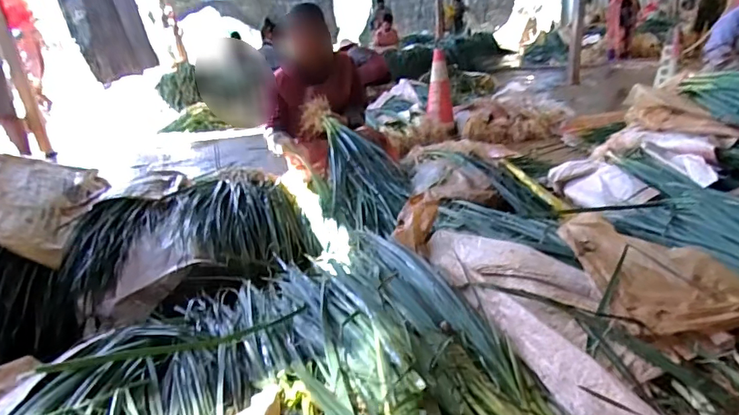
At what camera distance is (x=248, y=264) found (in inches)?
46.10

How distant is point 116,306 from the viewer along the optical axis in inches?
43.53

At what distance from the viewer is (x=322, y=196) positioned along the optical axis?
157.9 centimetres

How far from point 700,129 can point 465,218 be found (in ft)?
4.765

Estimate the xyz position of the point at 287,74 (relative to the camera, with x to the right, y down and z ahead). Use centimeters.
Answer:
(-34.7, -56.5, 198.2)

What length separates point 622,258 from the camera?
0.760 meters

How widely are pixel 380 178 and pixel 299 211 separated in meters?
0.300

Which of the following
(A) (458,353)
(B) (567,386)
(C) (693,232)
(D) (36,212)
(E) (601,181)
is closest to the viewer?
(B) (567,386)

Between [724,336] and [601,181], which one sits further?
[601,181]

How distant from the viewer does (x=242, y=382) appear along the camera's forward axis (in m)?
0.709

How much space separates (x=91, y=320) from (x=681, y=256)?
1230 millimetres

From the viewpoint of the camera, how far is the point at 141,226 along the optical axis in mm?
1285

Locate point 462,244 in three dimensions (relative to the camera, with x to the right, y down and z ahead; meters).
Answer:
(0.181, 0.071, 0.908)

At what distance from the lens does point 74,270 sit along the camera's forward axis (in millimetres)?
1189

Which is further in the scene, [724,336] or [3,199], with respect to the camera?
[3,199]

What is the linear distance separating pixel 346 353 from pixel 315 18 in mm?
1714

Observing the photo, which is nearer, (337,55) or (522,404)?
(522,404)

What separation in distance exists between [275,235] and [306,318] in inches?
21.92

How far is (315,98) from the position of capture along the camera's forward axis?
6.626ft

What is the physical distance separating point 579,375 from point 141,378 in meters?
0.611

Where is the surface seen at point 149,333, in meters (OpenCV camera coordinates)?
(-0.387, 0.222, 0.821)

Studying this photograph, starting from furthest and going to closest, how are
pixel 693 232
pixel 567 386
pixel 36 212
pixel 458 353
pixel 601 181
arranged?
1. pixel 601 181
2. pixel 36 212
3. pixel 693 232
4. pixel 458 353
5. pixel 567 386

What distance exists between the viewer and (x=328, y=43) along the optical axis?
2.075 meters
